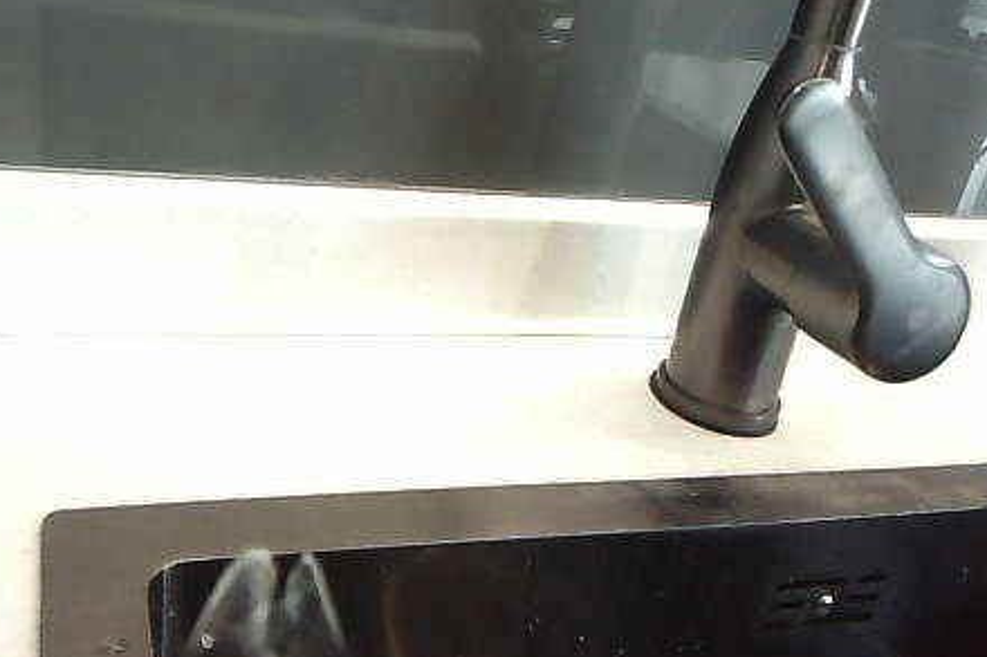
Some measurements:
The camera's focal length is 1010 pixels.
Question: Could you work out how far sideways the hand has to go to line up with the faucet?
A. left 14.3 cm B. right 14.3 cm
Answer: B.

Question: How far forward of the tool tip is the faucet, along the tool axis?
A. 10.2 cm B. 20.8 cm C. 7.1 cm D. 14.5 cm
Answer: B.

